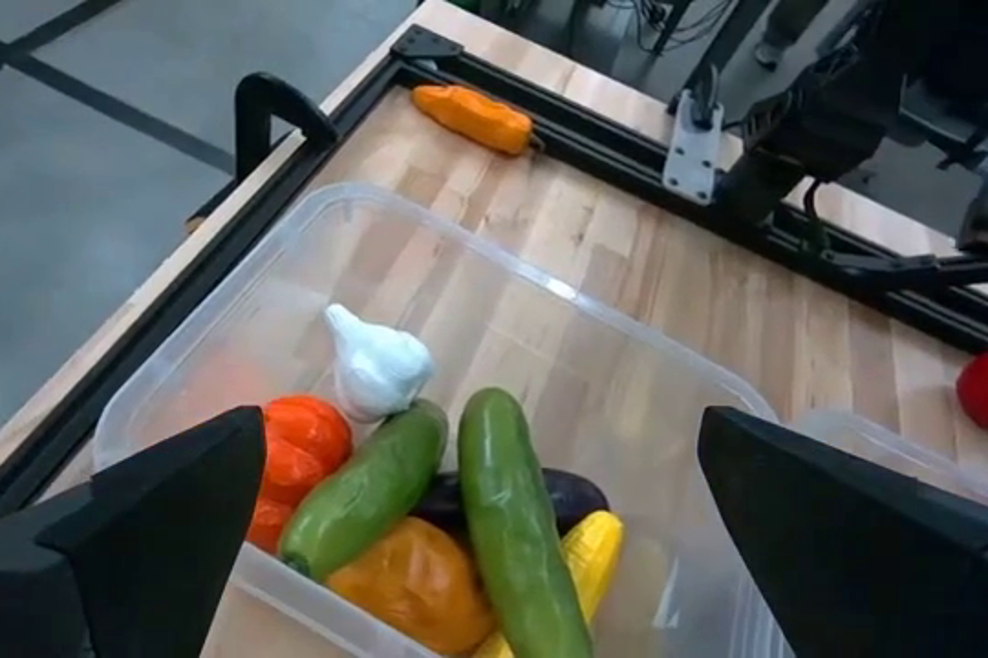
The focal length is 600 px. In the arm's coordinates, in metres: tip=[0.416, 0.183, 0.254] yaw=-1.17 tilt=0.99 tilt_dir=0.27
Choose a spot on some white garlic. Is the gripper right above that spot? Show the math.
White garlic: at (385, 368)
Going straight down, the gripper lands at: (362, 648)
Gap right in the picture: about -0.005 m (measured in the arm's xy plane; from this camera angle, the point appears right of the landing spot)
Gap up in the picture: about 0.118 m
Picture right, in the arm's axes = (cos(yaw), sin(yaw)) = (cos(-1.17), sin(-1.17)) = (0.390, -0.921)
Picture up, in the arm's axes = (-sin(yaw), cos(yaw)) = (0.921, 0.390)
Move = gap right * picture right + gap up * picture up = -0.005 * (0.390, -0.921) + 0.118 * (0.921, 0.390) = (0.107, 0.051) m
New position = tip + move = (0.416, 0.183) + (0.107, 0.051) = (0.523, 0.234) m
Length of the move = sqrt(0.107^2 + 0.051^2) = 0.119 m
Lined up (within 0.02 m)? 0.119 >= 0.02, so no
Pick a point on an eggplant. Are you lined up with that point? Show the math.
Eggplant: at (575, 494)
Going straight down, the gripper lands at: (362, 648)
Gap right in the picture: about 0.116 m
Gap up in the picture: about 0.079 m
Picture right, in the arm's axes = (cos(yaw), sin(yaw)) = (cos(-1.17), sin(-1.17)) = (0.390, -0.921)
Picture up, in the arm's axes = (-sin(yaw), cos(yaw)) = (0.921, 0.390)
Move = gap right * picture right + gap up * picture up = 0.116 * (0.390, -0.921) + 0.079 * (0.921, 0.390) = (0.118, -0.076) m
New position = tip + move = (0.416, 0.183) + (0.118, -0.076) = (0.534, 0.107) m
Length of the move = sqrt(0.118^2 + (-0.076)^2) = 0.140 m
Lined up (within 0.02 m)? 0.140 >= 0.02, so no
